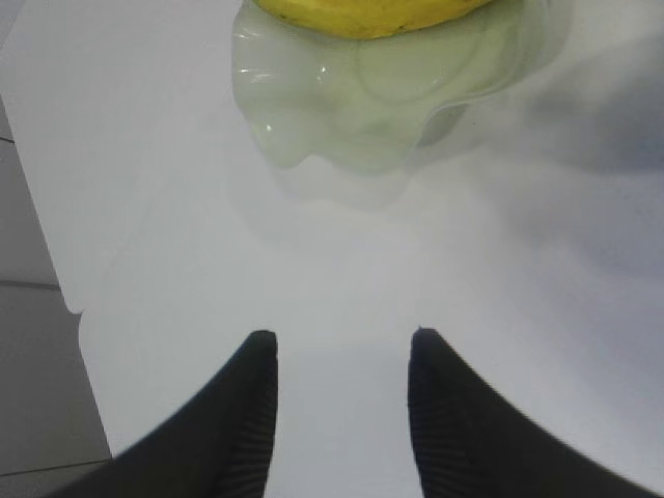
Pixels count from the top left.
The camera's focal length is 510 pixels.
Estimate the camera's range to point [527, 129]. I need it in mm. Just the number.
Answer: 261
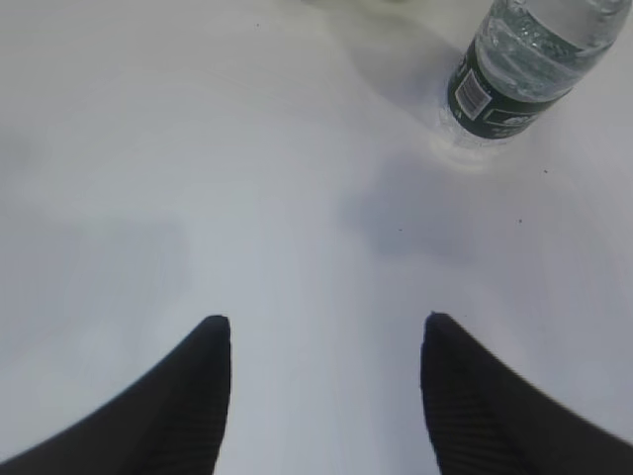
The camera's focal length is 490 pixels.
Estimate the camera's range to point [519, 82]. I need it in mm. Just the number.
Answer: 252
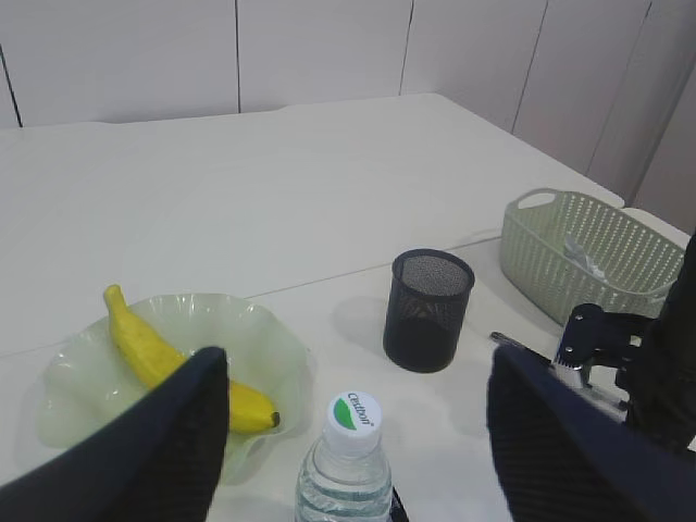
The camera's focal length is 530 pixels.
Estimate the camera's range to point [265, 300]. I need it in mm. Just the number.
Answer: 636
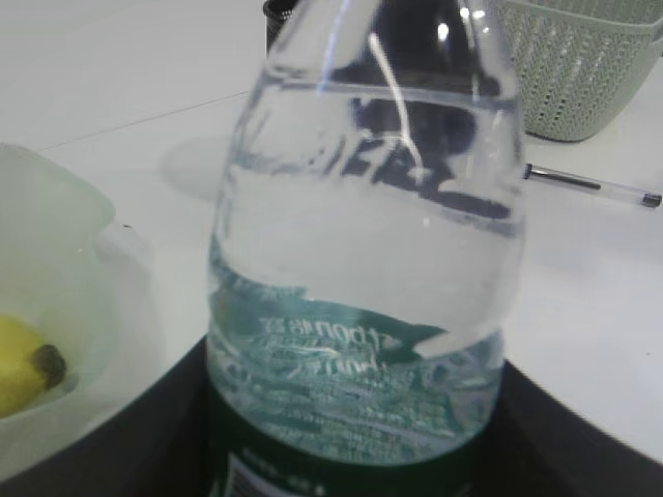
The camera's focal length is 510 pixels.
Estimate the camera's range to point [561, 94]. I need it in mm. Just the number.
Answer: 374
